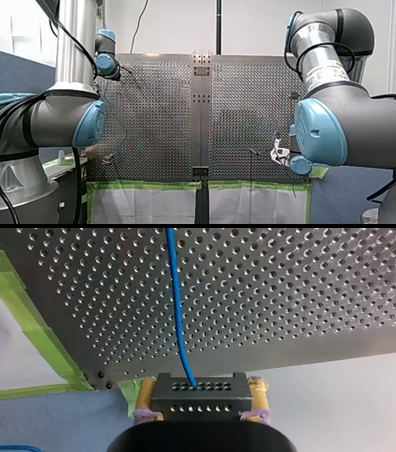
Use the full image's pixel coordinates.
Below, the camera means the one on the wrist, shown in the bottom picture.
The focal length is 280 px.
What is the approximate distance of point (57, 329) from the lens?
0.41 metres

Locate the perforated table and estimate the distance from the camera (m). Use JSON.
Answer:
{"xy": [291, 298], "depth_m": 0.373}

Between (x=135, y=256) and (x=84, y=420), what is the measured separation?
0.40 m

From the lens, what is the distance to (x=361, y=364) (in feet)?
1.56

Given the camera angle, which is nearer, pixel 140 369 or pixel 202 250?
pixel 202 250

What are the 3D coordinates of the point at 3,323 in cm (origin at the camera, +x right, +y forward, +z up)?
(-27.7, 40.0, 3.6)

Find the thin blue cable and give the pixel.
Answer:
(178, 306)

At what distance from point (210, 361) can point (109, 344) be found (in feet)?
0.53

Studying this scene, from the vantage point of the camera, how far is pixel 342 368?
476 millimetres

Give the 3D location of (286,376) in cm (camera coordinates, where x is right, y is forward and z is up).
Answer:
(15.3, 49.0, -5.0)

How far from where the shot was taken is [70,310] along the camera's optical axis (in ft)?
1.26

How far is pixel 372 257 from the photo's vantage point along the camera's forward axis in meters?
0.33

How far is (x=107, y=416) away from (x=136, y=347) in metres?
0.22

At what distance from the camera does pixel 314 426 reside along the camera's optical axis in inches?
24.52

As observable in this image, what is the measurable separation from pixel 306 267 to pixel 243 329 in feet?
0.38

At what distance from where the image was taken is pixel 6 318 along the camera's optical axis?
0.39 metres

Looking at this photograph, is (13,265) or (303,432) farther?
(303,432)

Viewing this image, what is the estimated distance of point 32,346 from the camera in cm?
43.2

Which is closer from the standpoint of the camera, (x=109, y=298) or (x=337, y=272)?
(x=337, y=272)
